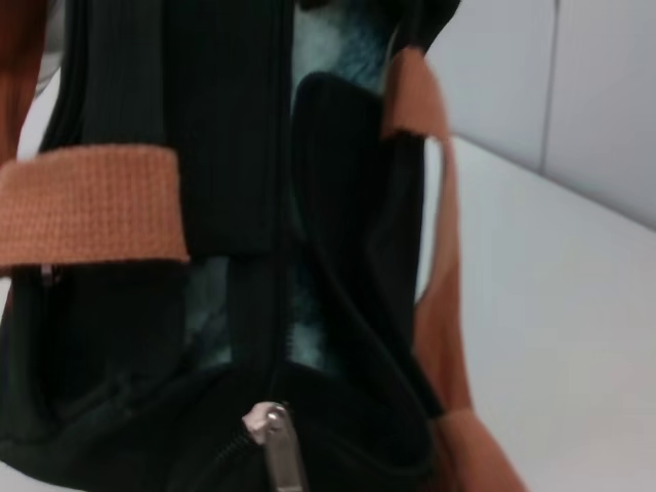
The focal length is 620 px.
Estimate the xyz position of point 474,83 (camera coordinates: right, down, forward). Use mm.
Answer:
(160, -189, 718)

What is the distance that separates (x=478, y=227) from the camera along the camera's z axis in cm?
57.3

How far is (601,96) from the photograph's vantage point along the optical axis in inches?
22.68

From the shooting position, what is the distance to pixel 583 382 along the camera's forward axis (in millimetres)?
394

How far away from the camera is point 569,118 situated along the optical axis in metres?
0.616

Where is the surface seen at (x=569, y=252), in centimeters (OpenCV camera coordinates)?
(19.8, 0.4, 52.8)

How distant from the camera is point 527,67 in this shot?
0.642 meters

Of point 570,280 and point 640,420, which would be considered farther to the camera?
point 570,280

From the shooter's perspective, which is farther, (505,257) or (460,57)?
(460,57)

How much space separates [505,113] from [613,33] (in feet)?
0.524

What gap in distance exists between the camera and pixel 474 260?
524 millimetres

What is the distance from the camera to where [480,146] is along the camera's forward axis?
735mm

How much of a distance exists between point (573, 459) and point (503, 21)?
0.468 meters

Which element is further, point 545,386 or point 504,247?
point 504,247

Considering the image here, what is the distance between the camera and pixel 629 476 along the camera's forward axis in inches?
13.08

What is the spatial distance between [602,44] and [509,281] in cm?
23.8

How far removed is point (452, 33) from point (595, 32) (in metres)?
0.196
